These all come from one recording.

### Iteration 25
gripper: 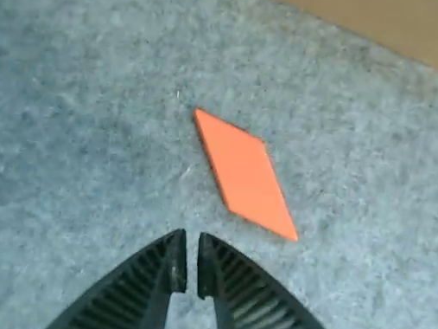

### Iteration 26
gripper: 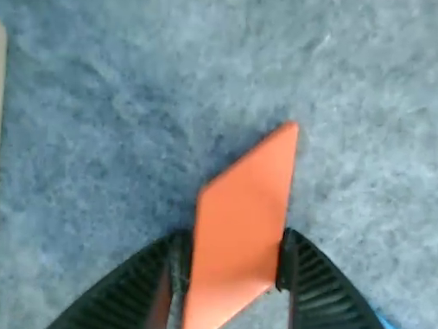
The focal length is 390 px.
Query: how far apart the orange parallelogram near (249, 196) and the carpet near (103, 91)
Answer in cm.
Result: I get 5.1 cm.
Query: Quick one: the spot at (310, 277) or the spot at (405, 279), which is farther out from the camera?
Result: That's the spot at (405, 279).
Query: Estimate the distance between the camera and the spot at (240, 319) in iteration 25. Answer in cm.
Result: 8.7 cm or so.
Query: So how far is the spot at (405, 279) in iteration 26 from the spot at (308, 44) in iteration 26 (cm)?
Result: approx 8.0 cm
